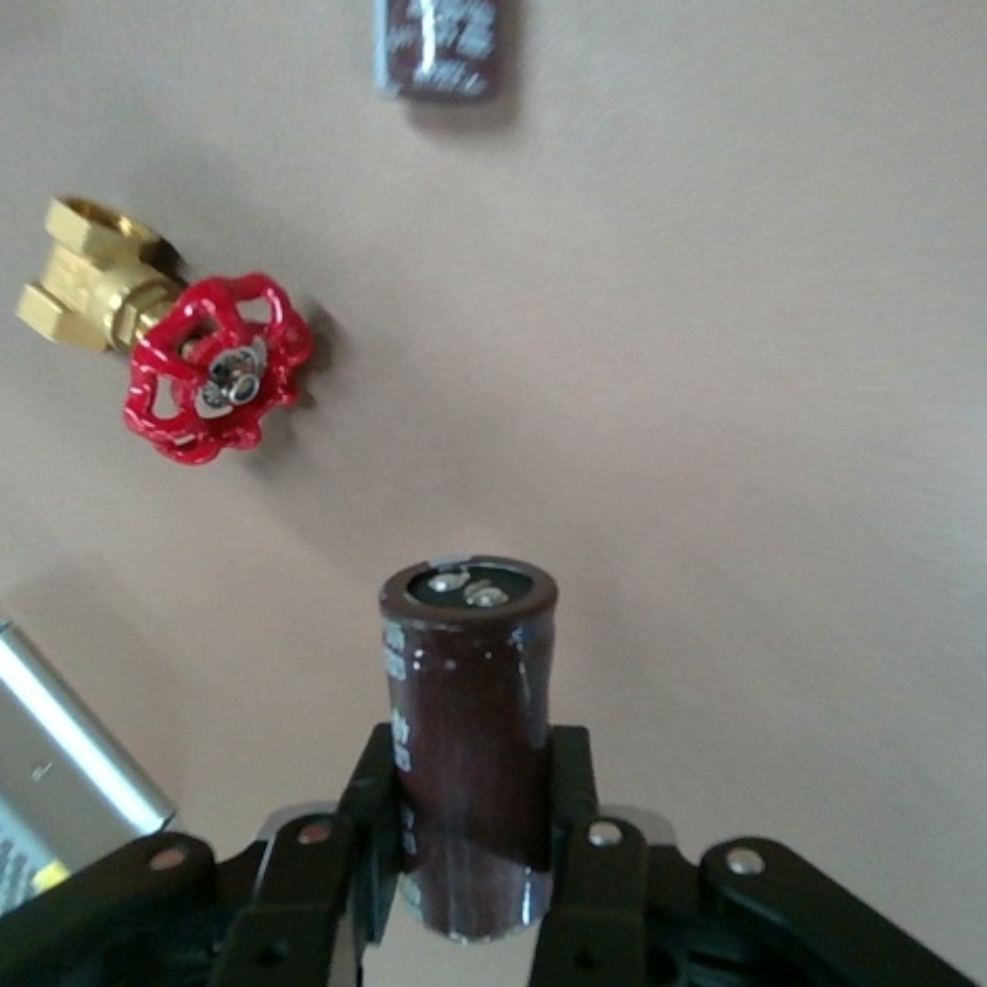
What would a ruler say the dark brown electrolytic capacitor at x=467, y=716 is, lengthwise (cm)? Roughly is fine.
7 centimetres
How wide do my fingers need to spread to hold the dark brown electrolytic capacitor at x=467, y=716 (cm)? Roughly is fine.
3 centimetres
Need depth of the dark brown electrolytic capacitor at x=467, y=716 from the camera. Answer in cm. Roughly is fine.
13 centimetres
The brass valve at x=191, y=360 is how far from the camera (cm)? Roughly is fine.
18 centimetres
